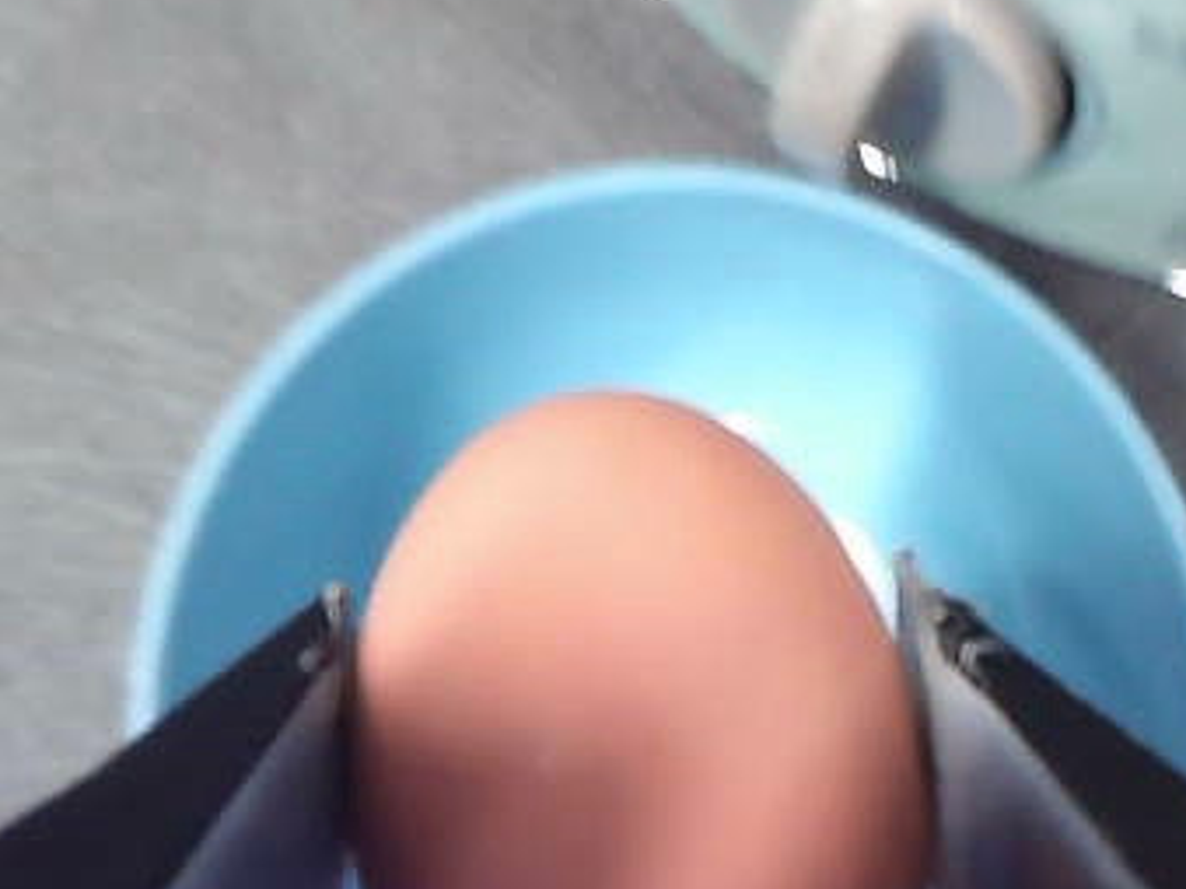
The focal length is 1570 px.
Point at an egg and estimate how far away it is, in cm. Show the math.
Location: (638, 747)
Edges: (354, 761), (924, 774)
Apparent size = √((924 - 354)² + (774 - 761)²) = 570 px
Physical size ≈ 4.1 cm
Depth = focal length × physical size / apparent size = 1570 × 4.1 / 570 = 11.3 cm
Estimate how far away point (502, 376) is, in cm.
21.0
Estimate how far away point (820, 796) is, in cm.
10.7
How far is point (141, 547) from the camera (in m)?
0.242
